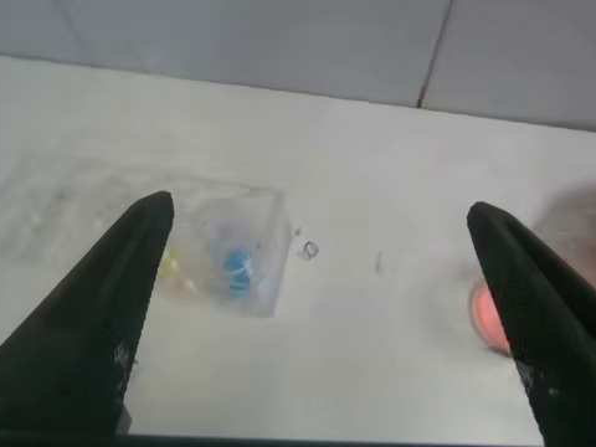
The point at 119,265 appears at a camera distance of 9 cm.
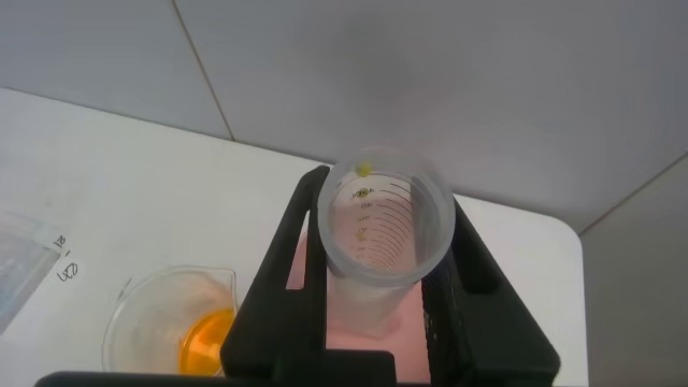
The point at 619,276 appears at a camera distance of 33 cm.
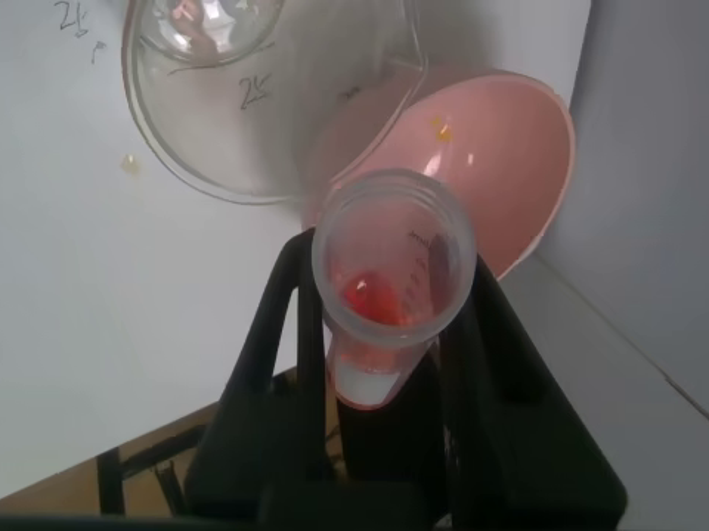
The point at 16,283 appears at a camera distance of 24 cm.
